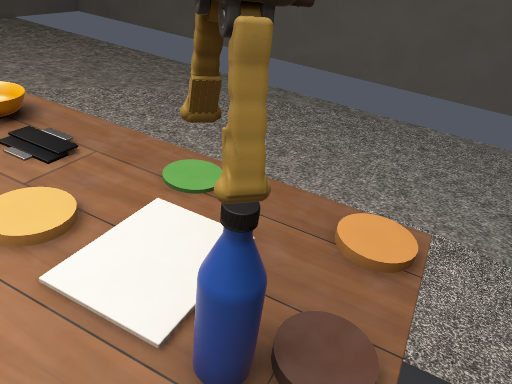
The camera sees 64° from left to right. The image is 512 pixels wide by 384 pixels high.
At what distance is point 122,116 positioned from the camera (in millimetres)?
2852

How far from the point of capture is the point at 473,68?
3930 mm

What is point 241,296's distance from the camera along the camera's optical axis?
305 mm

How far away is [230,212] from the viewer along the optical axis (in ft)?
0.93

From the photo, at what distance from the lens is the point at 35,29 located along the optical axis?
4.64 meters

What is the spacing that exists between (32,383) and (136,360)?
0.279 feet

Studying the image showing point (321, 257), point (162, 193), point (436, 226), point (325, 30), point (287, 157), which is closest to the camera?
point (321, 257)

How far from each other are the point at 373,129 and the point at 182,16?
10.278ft

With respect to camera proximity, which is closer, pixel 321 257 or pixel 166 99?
pixel 321 257

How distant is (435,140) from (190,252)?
10.069 feet

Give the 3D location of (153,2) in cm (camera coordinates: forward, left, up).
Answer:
(522.0, 129.6, 239.6)

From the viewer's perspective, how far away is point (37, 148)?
68.2 cm

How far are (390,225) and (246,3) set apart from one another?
46.0cm

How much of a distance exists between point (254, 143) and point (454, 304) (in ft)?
5.59

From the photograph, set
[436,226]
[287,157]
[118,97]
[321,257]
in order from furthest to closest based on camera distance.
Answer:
[118,97]
[287,157]
[436,226]
[321,257]

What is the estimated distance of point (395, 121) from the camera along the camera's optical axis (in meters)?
3.43

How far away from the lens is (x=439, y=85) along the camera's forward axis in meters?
4.12

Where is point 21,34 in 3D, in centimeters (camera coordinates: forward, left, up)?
(438.8, 249.2, 167.4)

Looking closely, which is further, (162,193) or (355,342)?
(162,193)

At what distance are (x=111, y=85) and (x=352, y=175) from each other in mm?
2105

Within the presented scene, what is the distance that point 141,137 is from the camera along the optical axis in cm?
77.6

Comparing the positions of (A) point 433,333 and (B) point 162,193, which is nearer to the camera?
(B) point 162,193

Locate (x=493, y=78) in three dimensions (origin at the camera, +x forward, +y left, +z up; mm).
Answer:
(3890, -2237, 1069)
